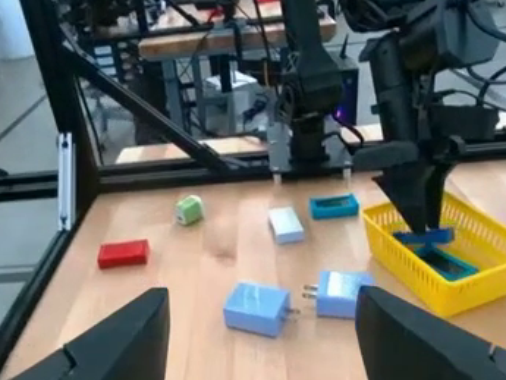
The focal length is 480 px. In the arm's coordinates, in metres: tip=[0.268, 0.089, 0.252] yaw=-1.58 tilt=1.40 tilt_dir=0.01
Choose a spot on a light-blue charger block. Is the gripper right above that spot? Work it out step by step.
Light-blue charger block: at (338, 288)
Going straight down, the gripper lands: below the picture
Error right in the picture: about 0.072 m
Error up in the picture: about 0.295 m
Picture right, in the arm's axes = (cos(yaw), sin(yaw)) = (cos(-1.58), sin(-1.58)) = (-0.009, -1.000)
Picture up, in the arm's axes = (-sin(yaw), cos(yaw)) = (1.000, -0.009)
Move = error right * picture right + error up * picture up = 0.072 * (-0.009, -1.000) + 0.295 * (1.000, -0.009) = (0.294, -0.075) m
Target = tip + move = (0.268, 0.089) + (0.294, -0.075) = (0.562, 0.014) m
Distance to move = sqrt(0.294^2 + (-0.075)^2) = 0.303 m
Lined up (within 0.02 m)? 0.303 >= 0.02, so no
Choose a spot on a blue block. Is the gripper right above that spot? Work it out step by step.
Blue block: at (257, 305)
Going straight down, the gripper lands: below the picture
Error right in the picture: about -0.010 m
Error up in the picture: about 0.284 m
Picture right, in the arm's axes = (cos(yaw), sin(yaw)) = (cos(-1.58), sin(-1.58)) = (-0.009, -1.000)
Picture up, in the arm's axes = (-sin(yaw), cos(yaw)) = (1.000, -0.009)
Move = error right * picture right + error up * picture up = -0.010 * (-0.009, -1.000) + 0.284 * (1.000, -0.009) = (0.284, 0.007) m
Target = tip + move = (0.268, 0.089) + (0.284, 0.007) = (0.552, 0.096) m
Distance to move = sqrt(0.284^2 + 0.007^2) = 0.284 m
Lined up (within 0.02 m)? 0.284 >= 0.02, so no
